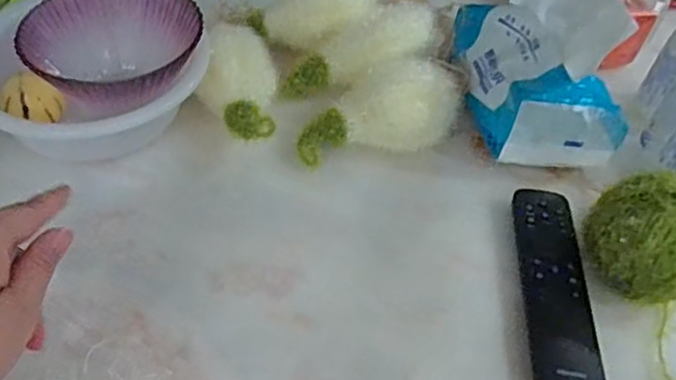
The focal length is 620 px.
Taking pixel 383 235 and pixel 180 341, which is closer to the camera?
pixel 180 341

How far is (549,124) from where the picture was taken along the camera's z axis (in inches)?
20.14

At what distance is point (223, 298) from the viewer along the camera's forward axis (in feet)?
1.39

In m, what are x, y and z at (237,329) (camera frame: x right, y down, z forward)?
(-0.068, 0.094, 0.408)

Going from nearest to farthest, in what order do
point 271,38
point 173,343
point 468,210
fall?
point 173,343, point 468,210, point 271,38

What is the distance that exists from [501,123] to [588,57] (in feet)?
0.24

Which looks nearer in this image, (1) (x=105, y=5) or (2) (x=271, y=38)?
(1) (x=105, y=5)

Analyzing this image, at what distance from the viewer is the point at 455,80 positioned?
1.803 ft

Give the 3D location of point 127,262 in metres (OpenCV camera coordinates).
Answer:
(-0.153, 0.052, 0.428)

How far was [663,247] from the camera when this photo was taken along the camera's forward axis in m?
0.42

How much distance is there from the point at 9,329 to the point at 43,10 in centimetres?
34.6

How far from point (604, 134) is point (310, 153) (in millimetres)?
224

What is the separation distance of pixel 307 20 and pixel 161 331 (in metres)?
0.33

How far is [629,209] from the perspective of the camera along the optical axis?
1.443ft

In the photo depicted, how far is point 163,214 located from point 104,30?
18.9 cm

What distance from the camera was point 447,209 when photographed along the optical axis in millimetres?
504

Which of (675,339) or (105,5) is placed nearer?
(675,339)

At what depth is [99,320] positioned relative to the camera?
1.265 ft

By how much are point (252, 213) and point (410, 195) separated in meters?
0.13

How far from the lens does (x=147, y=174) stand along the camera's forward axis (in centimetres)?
50.2

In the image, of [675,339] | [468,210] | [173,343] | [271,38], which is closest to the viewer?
[173,343]

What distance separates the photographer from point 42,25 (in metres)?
0.50

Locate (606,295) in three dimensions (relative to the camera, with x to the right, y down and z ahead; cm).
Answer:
(17.6, 7.2, 45.3)
